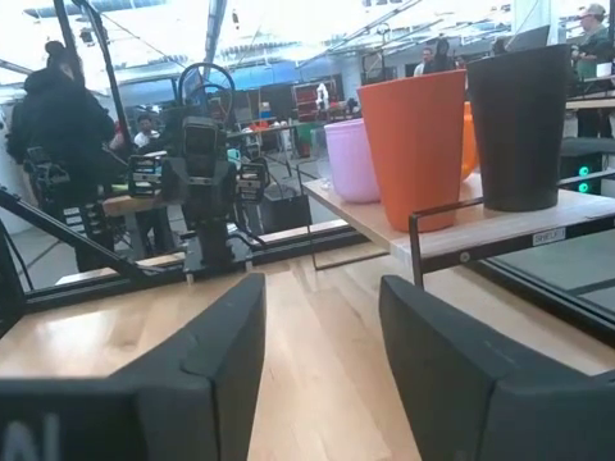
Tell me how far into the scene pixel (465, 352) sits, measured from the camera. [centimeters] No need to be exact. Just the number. 7
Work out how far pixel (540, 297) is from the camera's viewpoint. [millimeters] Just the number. 489
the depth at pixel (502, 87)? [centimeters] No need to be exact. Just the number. 33
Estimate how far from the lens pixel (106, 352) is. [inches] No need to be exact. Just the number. 21
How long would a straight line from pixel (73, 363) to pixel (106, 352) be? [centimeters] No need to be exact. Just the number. 4
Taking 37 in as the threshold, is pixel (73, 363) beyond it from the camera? No.
